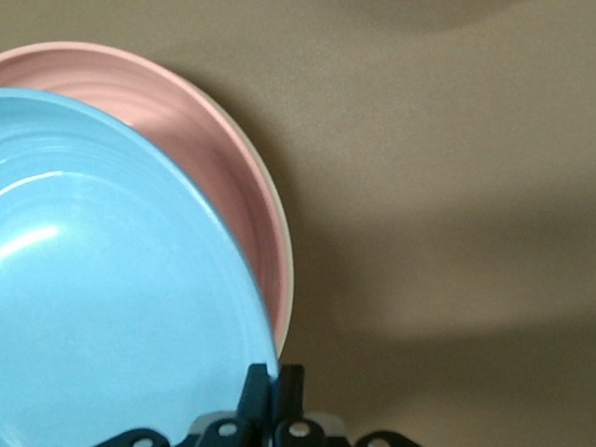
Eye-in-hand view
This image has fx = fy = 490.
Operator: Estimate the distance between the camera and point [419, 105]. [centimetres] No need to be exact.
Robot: around 21cm
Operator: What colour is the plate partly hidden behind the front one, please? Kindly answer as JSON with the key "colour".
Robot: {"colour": "pink"}
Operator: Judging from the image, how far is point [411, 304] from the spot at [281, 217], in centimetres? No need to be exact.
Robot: around 7cm
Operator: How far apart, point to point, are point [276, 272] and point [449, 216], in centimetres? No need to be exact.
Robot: around 8cm
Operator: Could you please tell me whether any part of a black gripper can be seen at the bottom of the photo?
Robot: Yes, it can.
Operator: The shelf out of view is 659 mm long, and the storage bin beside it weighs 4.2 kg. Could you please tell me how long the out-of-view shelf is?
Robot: The shelf is 659 mm long.
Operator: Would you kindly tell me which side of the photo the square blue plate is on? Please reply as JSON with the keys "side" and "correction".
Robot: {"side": "left", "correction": "The blue plate is round, not square."}
